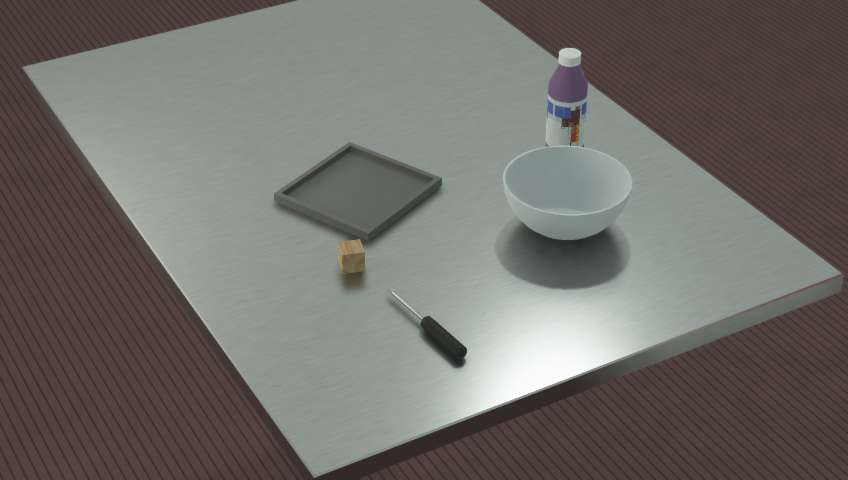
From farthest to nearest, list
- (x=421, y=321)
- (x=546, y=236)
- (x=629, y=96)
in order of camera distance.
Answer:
(x=629, y=96)
(x=546, y=236)
(x=421, y=321)

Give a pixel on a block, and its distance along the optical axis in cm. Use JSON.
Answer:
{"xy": [351, 256], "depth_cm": 187.2}

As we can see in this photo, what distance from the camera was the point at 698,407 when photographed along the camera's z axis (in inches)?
114.78

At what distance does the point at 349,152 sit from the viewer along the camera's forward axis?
211.4 centimetres

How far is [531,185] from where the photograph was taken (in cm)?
200.1

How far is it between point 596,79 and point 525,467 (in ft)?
4.890

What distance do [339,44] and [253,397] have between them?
0.836 m

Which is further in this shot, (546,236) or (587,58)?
(587,58)

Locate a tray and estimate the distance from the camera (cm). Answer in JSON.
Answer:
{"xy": [358, 190], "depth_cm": 203.5}

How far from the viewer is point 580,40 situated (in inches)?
163.80

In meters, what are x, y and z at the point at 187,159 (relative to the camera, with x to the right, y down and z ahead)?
(-0.330, -0.112, 2.106)

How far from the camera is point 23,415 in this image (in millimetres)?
2901

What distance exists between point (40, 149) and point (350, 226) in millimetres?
1952

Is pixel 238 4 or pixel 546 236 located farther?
pixel 238 4

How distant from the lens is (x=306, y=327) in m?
1.797

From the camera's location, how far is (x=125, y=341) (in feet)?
10.121

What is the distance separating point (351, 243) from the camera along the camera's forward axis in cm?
188.8

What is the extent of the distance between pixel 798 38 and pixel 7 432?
242.7cm

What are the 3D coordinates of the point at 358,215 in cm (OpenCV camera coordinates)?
(-8.6, -3.2, 198.5)
